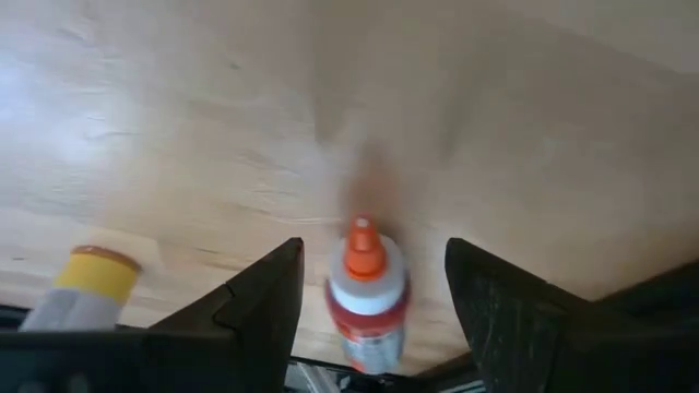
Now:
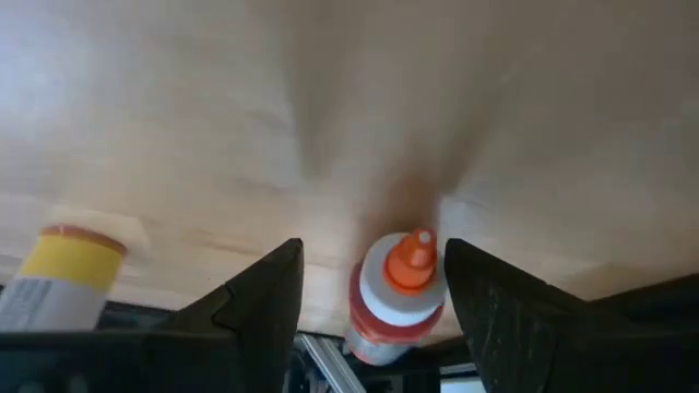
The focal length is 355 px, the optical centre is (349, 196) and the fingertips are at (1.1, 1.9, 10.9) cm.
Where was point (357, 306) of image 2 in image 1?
[336, 308]
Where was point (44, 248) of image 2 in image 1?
[74, 264]
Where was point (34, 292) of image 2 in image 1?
[64, 301]
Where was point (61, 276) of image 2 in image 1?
[86, 288]
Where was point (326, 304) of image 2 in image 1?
[321, 327]
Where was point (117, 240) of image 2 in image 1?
[134, 260]
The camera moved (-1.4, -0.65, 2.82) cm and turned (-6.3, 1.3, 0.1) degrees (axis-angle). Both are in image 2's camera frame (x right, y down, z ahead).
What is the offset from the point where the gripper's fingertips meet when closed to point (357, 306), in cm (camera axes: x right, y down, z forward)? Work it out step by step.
Same point in image 1: (336, 308)
Lens distortion: small
Without the rotation = (336, 308) rotated by (6.3, -1.3, -0.1) degrees = (329, 266)
Disparity in y = 266 − 306 = -40 px
Pixels from centre = 266 − 196 = 70 px
Depth = (focal length × move down − pixels from centre × move ahead) / disparity = (355 × (-0.65) − 70 × 2.82) / (-40) = (-230.75 − 197.4) / (-40) = -428.15 / (-40) = 10.7 cm
Right of the camera = (x − centre x) × depth / focal length = (357 − 349) × 10.7 / 355 = 0.2 cm
Down from the camera = (y − centre y) × depth / focal length = (306 − 196) × 10.7 / 355 = 3.3 cm
Offset = (right, down, depth) − fingertips = (0.2, 3.3, 10.7) − (1.1, 1.9, 10.9) = (-0.9, 1.4, -0.2) cm
Is that point where the fingertips would close? maybe
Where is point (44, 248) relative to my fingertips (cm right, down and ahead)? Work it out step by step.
Same point in image 1: (74, 264)
Lens distortion: small
Without the rotation = (74, 264) rotated by (6.3, -1.3, -0.1) degrees = (65, 226)
Disparity in y = 226 − 248 = -22 px
Pixels from centre = 226 − 196 = 30 px
Depth = (focal length × move down − pixels from centre × move ahead) / disparity = (355 × (-0.65) − 30 × 2.82) / (-22) = (-230.75 − 84.6) / (-22) = -315.35 / (-22) = 14.3 cm
Right of the camera ≈ -12.5 cm
Down from the camera ≈ 2.1 cm
Offset = (right, down, depth) − fingertips = (-12.5, 2.1, 14.3) − (1.1, 1.9, 10.9) = (-13.6, 0.2, 3.4) cm
Is that point where the fingertips would close? no
